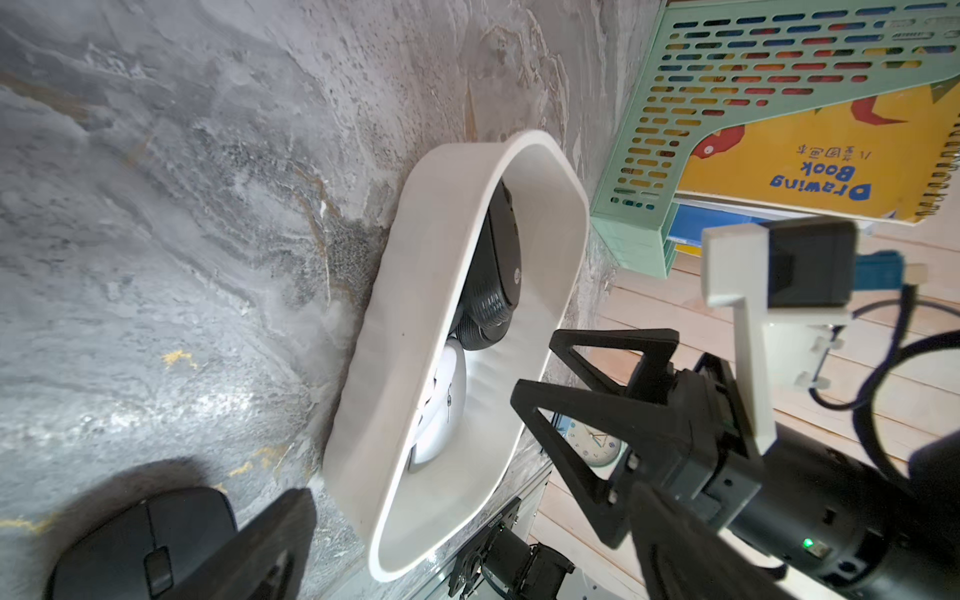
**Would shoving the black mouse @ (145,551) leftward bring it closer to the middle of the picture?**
no

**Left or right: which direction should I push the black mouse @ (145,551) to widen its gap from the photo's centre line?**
left

